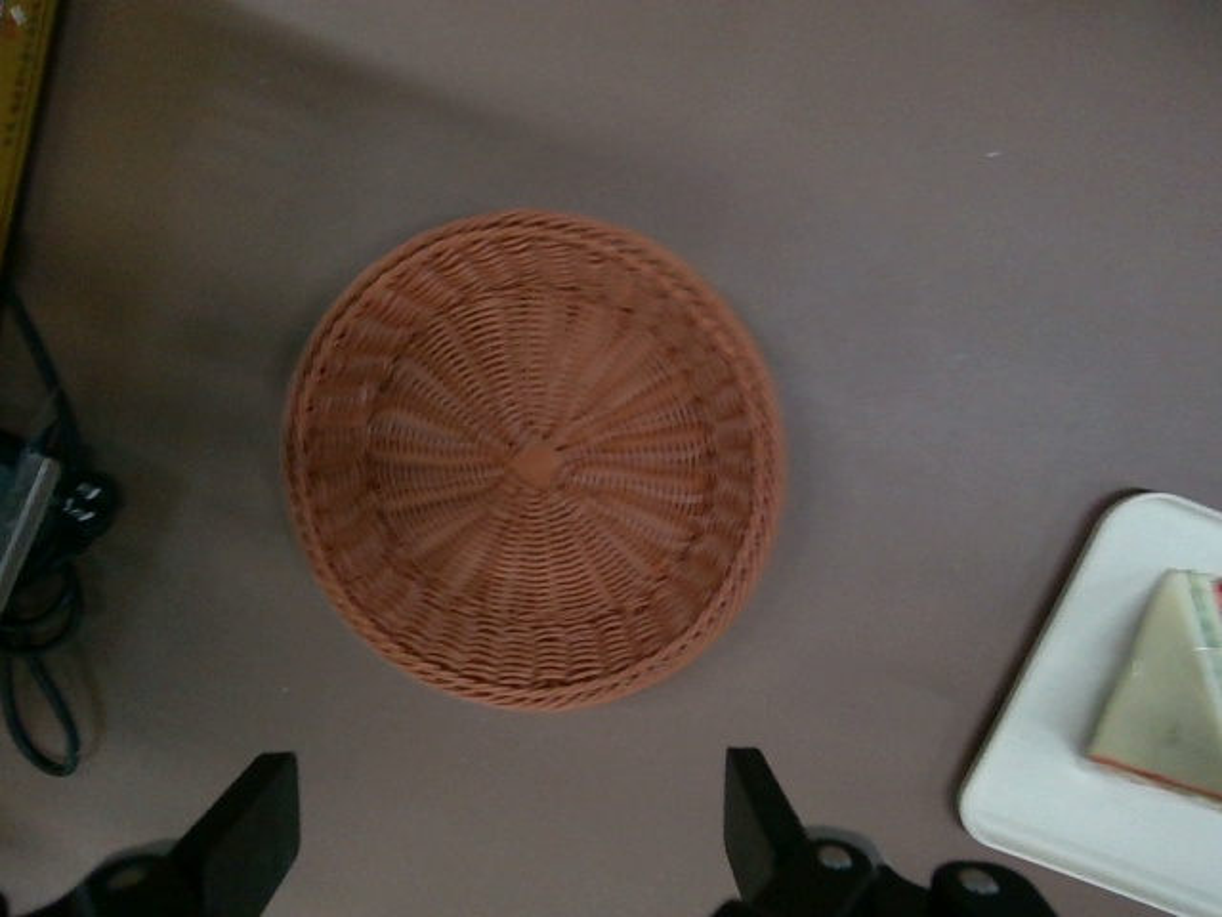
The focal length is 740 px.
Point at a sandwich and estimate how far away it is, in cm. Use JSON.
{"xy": [1169, 684], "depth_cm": 47.1}
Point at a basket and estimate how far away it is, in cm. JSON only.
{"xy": [535, 461], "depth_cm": 46.6}
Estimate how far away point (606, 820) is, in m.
0.523
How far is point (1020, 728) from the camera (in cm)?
49.7
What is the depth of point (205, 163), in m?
0.458
